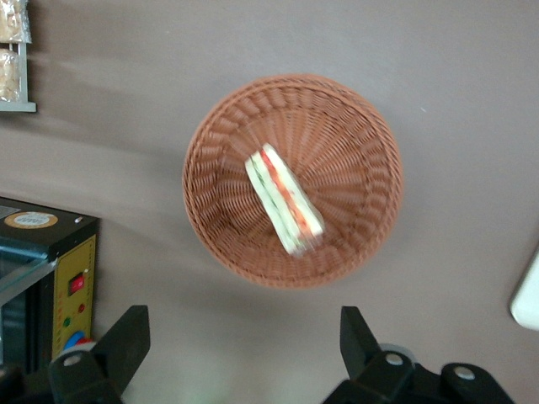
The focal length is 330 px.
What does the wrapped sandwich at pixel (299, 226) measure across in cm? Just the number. 5.3
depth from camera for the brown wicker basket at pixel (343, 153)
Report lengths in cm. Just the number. 46.0
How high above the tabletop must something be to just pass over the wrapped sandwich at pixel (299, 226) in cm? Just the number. 12.3
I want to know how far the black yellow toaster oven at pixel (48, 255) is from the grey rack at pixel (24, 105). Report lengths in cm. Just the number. 21.2
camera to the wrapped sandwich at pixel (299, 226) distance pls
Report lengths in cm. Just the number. 38.4
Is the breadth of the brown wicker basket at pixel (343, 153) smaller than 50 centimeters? Yes.
